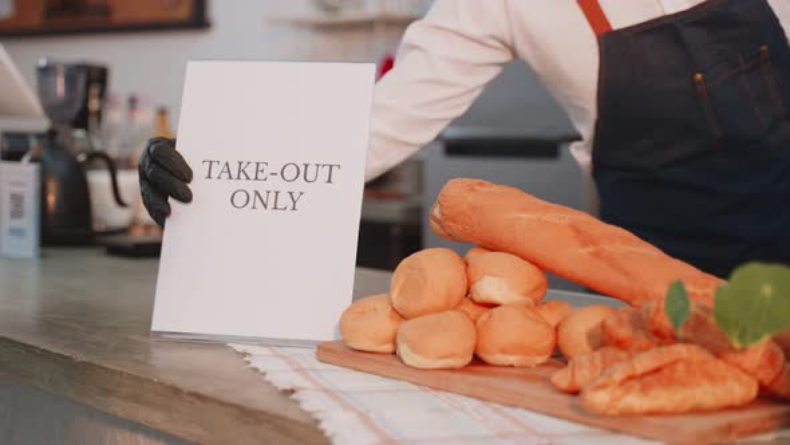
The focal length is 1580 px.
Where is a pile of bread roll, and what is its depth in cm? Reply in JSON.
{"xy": [469, 312], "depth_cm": 155.1}
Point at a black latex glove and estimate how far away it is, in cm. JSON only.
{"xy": [162, 177], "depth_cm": 175.6}
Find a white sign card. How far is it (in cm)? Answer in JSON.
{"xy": [267, 201], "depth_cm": 173.4}
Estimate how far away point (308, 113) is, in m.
1.759
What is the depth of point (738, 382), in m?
1.367
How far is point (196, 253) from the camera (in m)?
1.744
